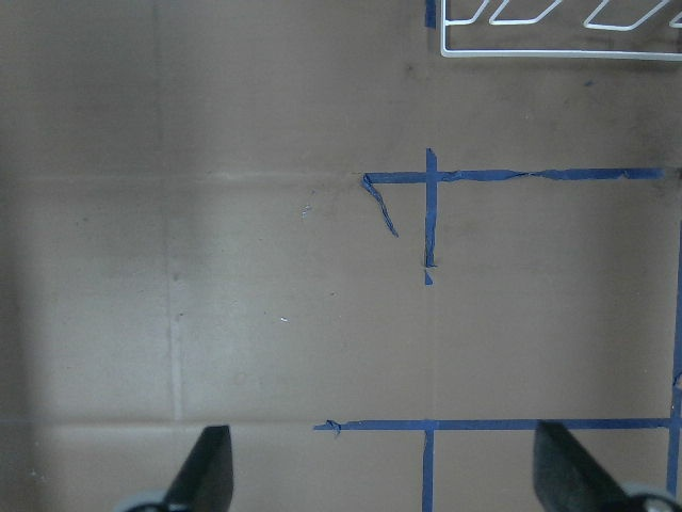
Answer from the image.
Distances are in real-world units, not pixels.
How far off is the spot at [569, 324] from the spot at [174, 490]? Best guess: 44.2 cm.
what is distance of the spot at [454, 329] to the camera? The spot at [454, 329] sits about 47.6 cm away.
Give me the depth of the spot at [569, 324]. That's 47.3 cm.
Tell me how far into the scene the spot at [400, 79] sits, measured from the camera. Somewhere near 45.5 cm.
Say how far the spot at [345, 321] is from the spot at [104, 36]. roughly 34.7 cm
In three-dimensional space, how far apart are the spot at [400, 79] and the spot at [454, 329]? approx 23.9 cm
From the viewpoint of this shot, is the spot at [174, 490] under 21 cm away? yes
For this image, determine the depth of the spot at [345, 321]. It's roughly 47.7 cm from the lens.
